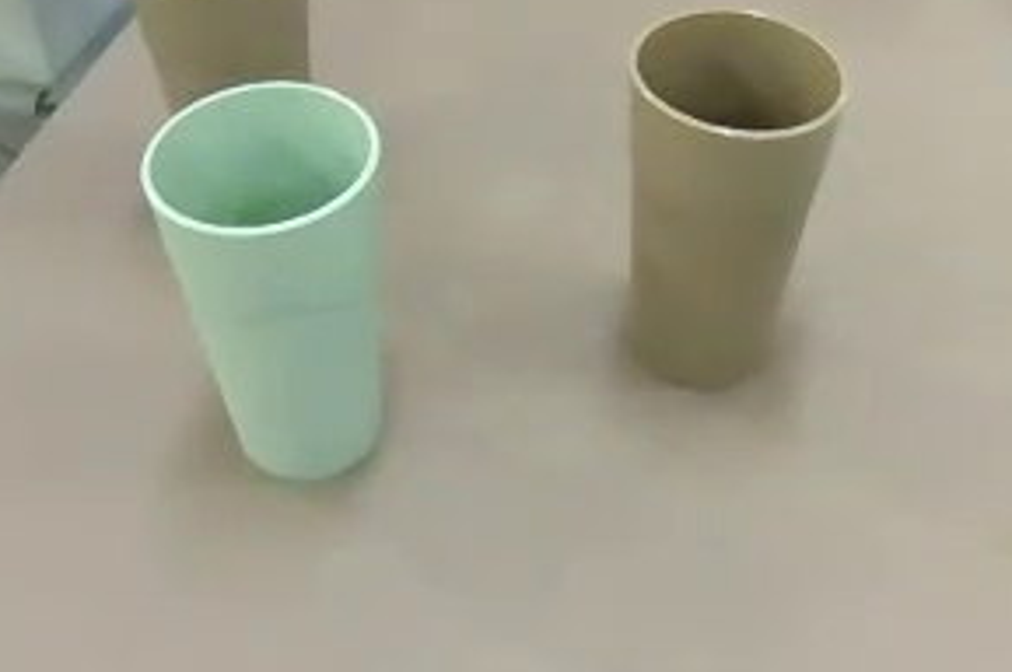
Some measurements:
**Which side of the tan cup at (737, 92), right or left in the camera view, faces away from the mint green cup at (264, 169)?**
Right.

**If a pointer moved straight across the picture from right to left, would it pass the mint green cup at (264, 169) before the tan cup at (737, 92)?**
No.

